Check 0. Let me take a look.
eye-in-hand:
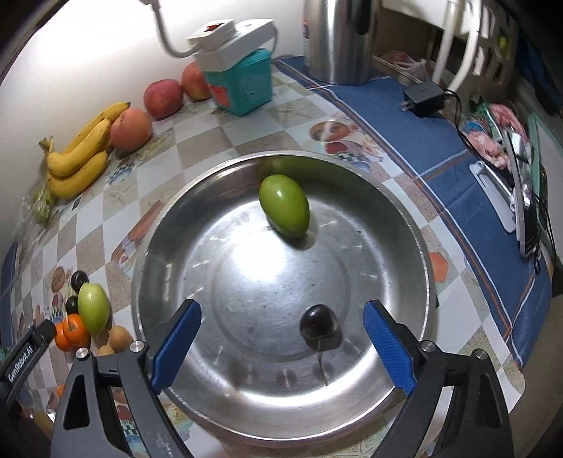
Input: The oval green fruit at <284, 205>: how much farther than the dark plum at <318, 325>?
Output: Close to 2.6 cm.
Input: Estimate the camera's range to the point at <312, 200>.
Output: Around 19.3 cm.
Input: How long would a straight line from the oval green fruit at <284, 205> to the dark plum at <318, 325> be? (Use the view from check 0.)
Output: Somewhere around 9.0 cm.
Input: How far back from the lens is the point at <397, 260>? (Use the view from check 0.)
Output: The depth is 15.4 cm.
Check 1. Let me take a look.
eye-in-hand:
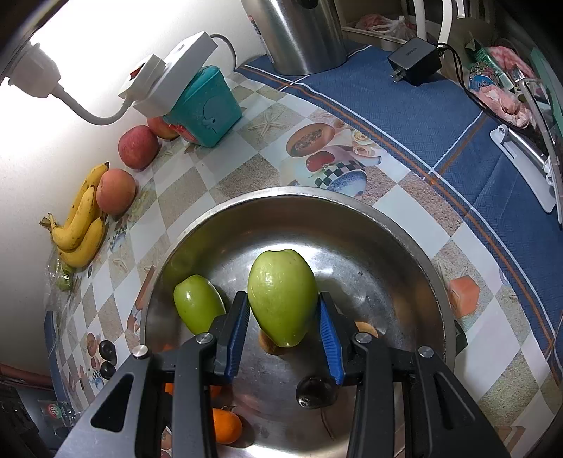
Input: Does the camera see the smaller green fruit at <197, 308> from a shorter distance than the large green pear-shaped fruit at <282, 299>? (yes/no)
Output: no
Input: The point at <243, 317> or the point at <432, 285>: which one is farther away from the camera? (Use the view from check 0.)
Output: The point at <243, 317>, it's more distant.
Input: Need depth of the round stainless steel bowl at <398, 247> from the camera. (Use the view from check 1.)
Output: Roughly 11.1 cm.
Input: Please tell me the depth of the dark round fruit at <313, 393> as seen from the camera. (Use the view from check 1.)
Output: It's roughly 10.8 cm from the lens.
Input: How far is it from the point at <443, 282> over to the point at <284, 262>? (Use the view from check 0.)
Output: My estimate is 14.9 cm.
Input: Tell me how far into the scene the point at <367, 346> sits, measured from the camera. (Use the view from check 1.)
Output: Its depth is about 7.0 cm.
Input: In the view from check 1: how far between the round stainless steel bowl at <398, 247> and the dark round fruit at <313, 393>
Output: It comes to 10.1 cm.
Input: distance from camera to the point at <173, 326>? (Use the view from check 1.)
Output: Roughly 16.6 cm.
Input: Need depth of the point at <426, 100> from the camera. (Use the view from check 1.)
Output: Looks like 16.6 cm.
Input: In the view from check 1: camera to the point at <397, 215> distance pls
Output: That's 14.4 cm.
